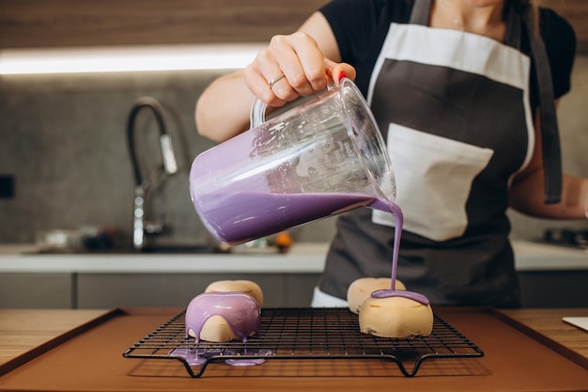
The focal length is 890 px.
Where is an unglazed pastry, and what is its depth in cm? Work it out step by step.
Position in the image: (395, 318)
Edge pixels: (360, 315), (432, 320)
Size in the image = sqrt((432 - 360)**2 + (320 - 315)**2) = 72 px
Physical size ~ 7.7 cm
Depth = focal length * physical size / size in the image = 890 * 7.7 / 72 = 95.2 cm
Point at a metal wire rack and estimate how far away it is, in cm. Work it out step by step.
Position in the image: (303, 342)
Edge pixels: (123, 353), (475, 345)
Size in the image = sqrt((475 - 123)**2 + (353 - 345)**2) = 352 px
Physical size ~ 36.8 cm
Depth = focal length * physical size / size in the image = 890 * 36.8 / 352 = 93.0 cm
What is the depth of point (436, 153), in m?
1.215
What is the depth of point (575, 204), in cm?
128.6
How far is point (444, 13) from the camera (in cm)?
125.8
